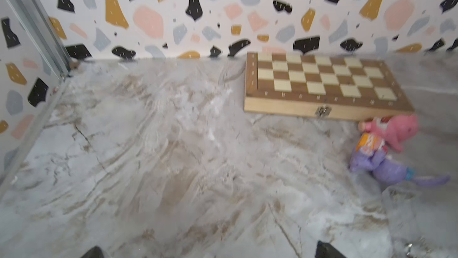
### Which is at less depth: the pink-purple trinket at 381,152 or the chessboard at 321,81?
the pink-purple trinket

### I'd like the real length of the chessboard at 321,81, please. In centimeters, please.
around 23.8 centimeters

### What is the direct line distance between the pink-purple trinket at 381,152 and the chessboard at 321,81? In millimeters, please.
around 134 millimeters

